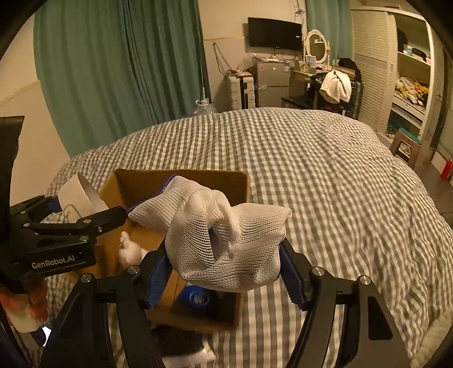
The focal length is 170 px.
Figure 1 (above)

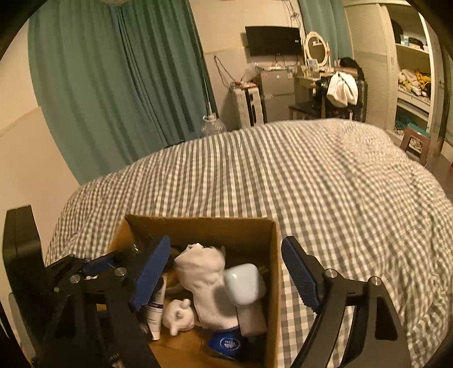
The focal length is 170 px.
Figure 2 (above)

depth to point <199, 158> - 51.4 cm.
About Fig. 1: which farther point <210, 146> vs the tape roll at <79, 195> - Point <210, 146>.
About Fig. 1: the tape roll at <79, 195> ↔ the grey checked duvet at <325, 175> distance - 44.2 cm.
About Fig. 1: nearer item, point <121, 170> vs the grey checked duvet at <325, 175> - Point <121, 170>.
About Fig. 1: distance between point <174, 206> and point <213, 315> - 17.5 cm.
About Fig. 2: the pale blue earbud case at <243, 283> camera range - 17.8 cm.
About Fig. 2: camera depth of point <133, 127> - 158.8 cm.
